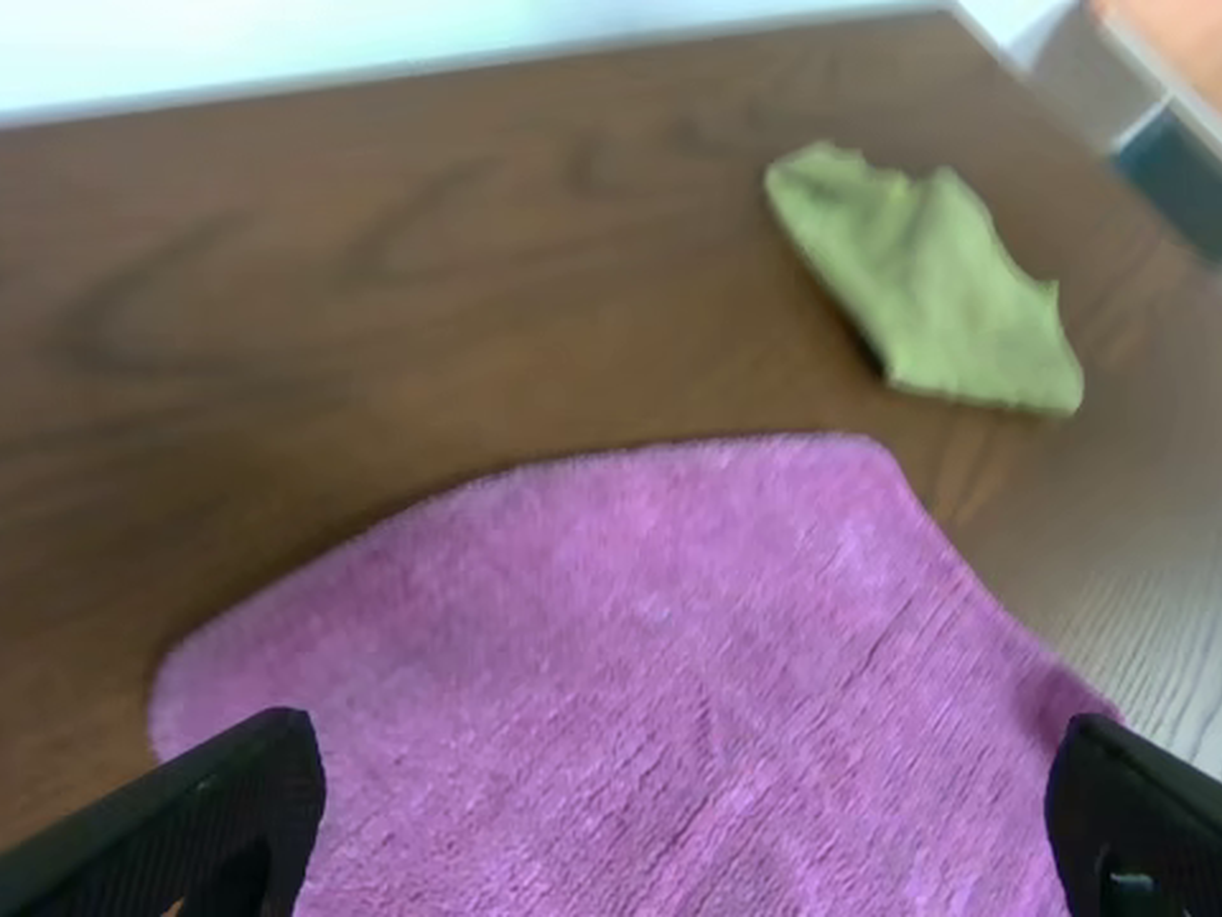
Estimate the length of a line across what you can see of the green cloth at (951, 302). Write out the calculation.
True size ≈ 19.4 cm
Edges: (848, 150), (1021, 405)
Size in pixels = √((1021 - 848)² + (405 - 150)²) = 308 px
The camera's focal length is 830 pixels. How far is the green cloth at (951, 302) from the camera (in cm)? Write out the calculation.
Depth = focal length · true size / size in pixels = 830 · 19.4 / 308 = 52.3 cm
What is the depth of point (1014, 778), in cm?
35.3
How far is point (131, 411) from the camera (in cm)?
27.7
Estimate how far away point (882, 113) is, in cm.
61.9
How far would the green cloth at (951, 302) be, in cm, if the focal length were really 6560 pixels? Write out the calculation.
Depth = focal length · true size / size in pixels = 6560 · 19.4 / 308 = 413.2 cm
